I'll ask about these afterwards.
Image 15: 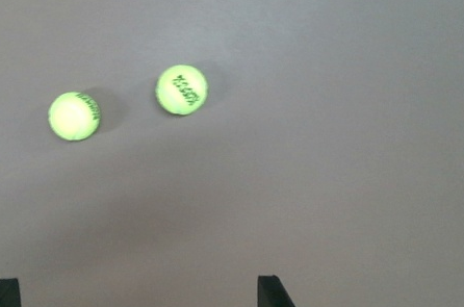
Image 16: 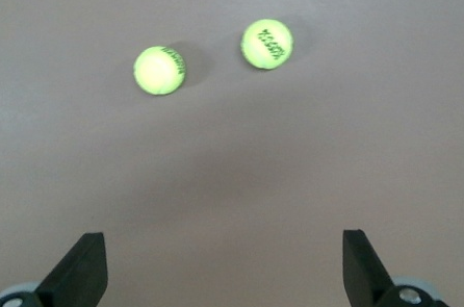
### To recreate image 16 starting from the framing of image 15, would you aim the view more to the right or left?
left

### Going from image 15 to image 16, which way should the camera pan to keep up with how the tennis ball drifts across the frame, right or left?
right

